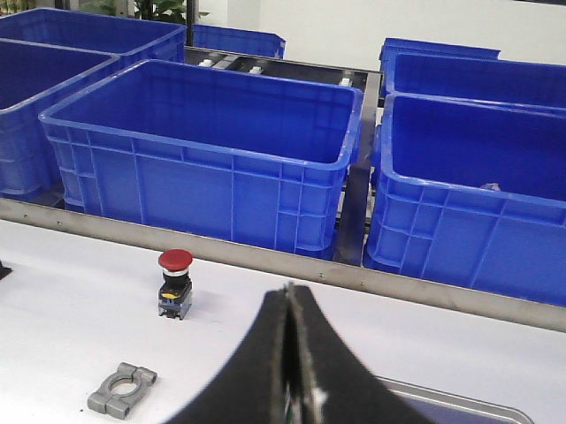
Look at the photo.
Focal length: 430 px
Input: What depth does the camera see the red button at, in inches?
Output: ~19.5 inches
Input: From this photo, how wide is the red button, in inches?
Output: ~1.5 inches
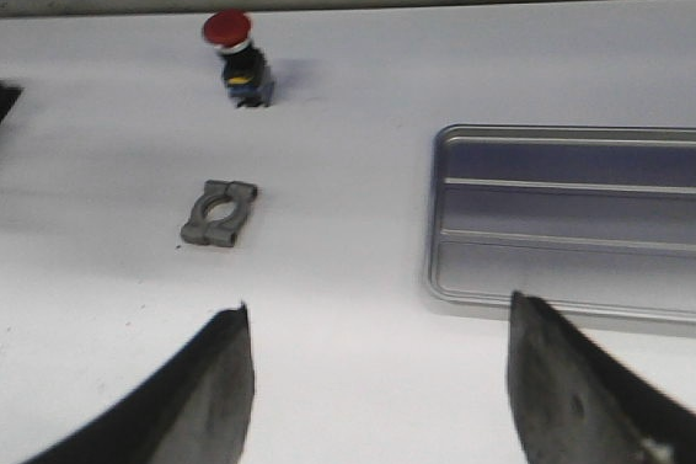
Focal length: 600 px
Input: What depth does the camera see the tray at, in inches?
Output: ~15.5 inches
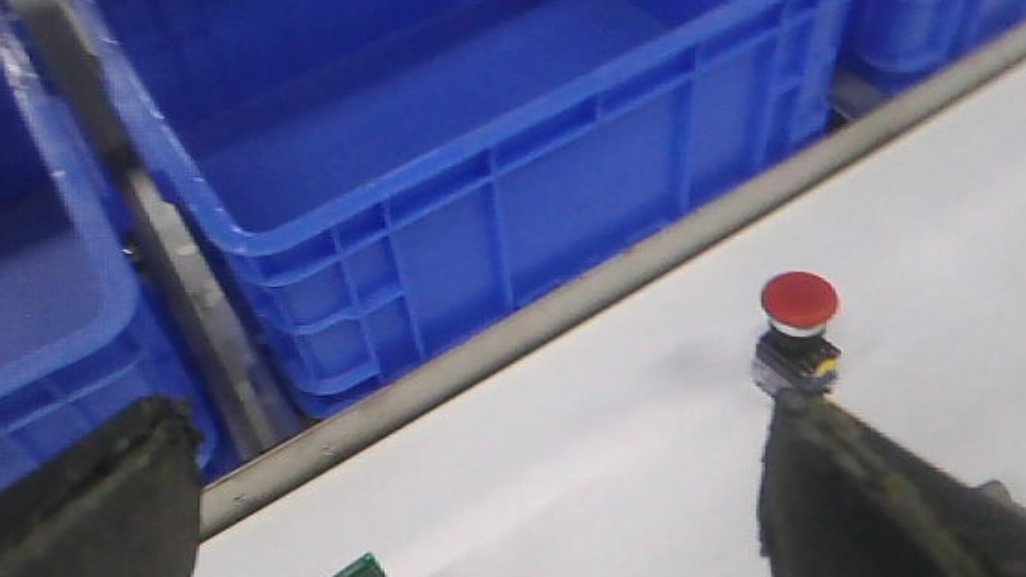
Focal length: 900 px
Input: What depth does the camera see the red button at, in inches?
Output: ~18.7 inches
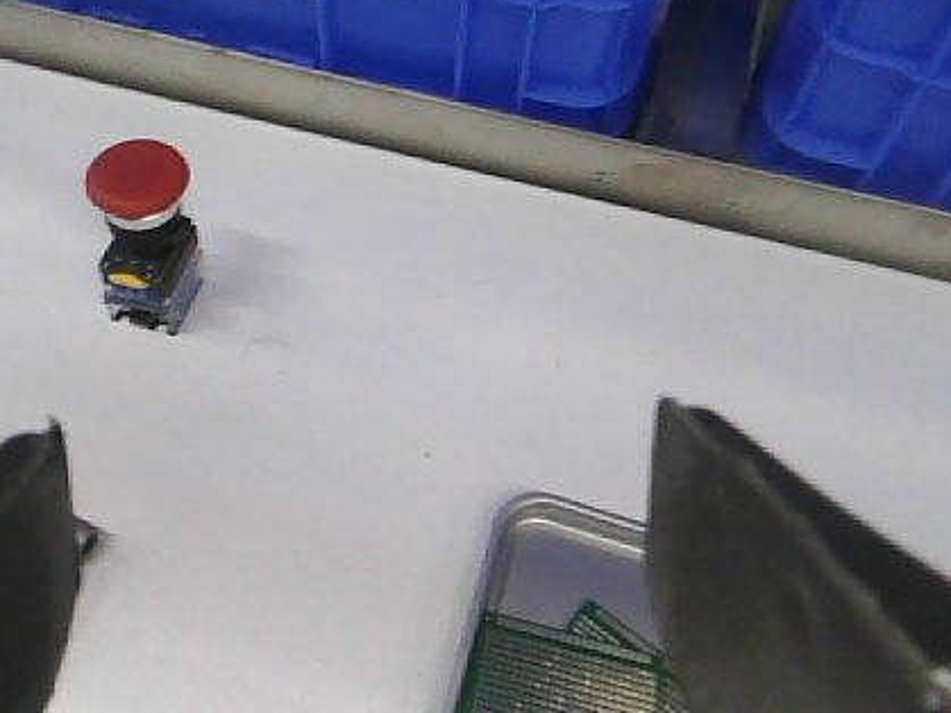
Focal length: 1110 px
Input: What depth does the camera see the red button at, in inches?
Output: ~16.1 inches
